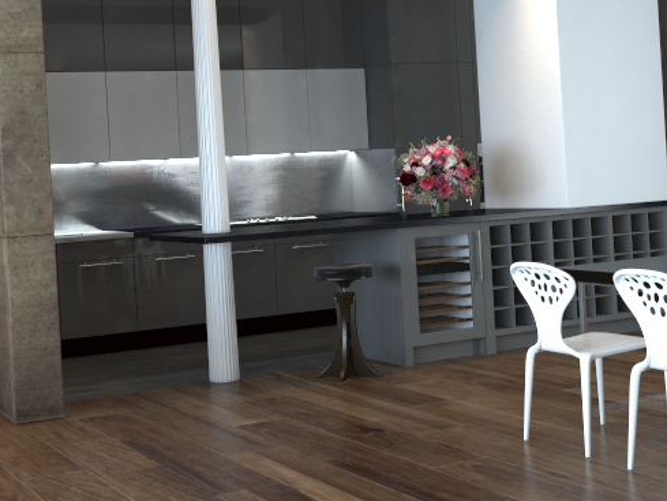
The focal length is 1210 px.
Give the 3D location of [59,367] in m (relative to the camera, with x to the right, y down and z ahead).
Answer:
(-1.52, 0.65, 6.75)

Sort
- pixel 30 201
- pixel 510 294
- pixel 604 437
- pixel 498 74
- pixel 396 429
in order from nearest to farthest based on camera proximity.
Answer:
pixel 604 437 < pixel 396 429 < pixel 30 201 < pixel 510 294 < pixel 498 74

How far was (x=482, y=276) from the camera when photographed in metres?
8.09

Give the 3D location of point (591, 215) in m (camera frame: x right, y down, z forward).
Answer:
(1.82, -0.25, 8.56)

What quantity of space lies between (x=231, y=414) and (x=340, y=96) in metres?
4.58

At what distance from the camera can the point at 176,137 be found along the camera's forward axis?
9865 millimetres

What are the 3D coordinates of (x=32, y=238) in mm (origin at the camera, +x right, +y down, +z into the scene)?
(-1660, -69, 6655)

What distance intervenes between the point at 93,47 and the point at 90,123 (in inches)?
24.0

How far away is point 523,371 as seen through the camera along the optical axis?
24.4 ft

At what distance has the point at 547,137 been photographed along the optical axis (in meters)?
8.52

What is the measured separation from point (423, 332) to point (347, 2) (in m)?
3.82

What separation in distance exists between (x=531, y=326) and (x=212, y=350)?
2.22 meters

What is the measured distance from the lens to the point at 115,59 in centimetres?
960

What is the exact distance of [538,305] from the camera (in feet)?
17.9

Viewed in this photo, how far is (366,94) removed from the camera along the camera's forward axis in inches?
422

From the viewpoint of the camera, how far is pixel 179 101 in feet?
32.4

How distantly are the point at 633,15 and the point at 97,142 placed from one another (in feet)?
13.9

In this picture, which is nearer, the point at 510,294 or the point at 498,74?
the point at 510,294

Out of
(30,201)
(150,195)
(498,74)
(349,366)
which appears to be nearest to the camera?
(30,201)

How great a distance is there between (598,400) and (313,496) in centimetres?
216

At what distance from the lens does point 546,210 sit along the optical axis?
27.3ft

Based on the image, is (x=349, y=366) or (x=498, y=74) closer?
(x=349, y=366)

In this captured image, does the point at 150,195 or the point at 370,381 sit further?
the point at 150,195
